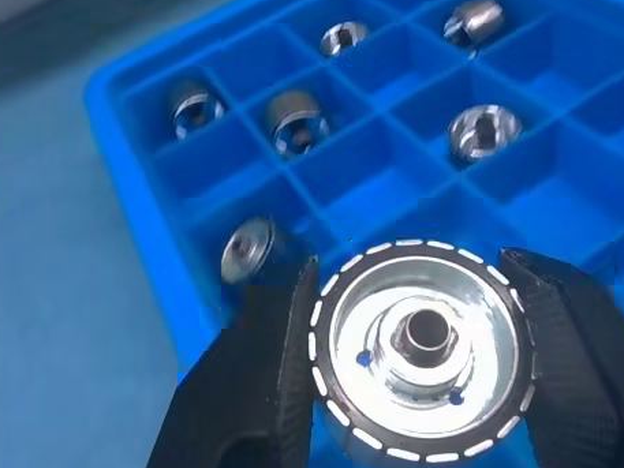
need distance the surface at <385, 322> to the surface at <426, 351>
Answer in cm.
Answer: 0.8 cm
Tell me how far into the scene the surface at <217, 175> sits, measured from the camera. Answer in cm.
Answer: 28.6 cm
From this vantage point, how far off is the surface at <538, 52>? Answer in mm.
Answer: 258 mm
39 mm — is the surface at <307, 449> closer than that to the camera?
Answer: no
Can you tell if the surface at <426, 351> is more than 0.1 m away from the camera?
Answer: no
